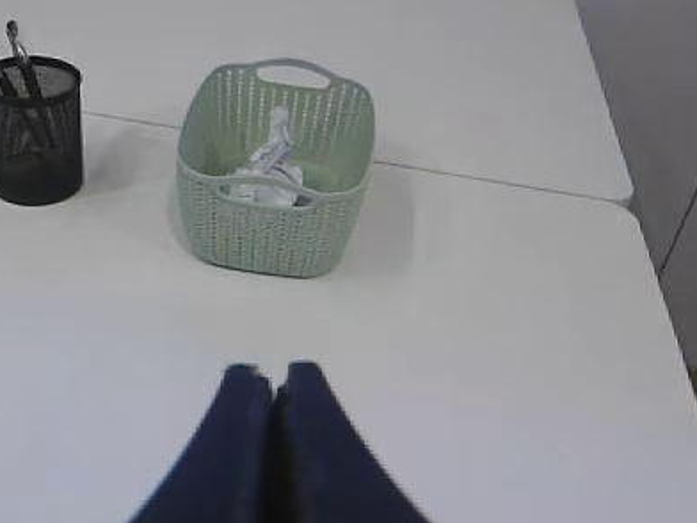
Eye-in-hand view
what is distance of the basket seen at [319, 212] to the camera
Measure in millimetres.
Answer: 653
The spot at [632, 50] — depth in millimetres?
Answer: 1360
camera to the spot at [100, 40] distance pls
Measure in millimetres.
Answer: 1006
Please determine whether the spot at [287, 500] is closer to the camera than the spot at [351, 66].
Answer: Yes
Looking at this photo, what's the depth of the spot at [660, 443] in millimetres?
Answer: 619
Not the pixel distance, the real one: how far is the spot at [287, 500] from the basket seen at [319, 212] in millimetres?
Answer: 559
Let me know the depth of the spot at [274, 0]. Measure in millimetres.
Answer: 1157
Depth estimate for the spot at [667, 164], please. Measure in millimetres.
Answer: 1481
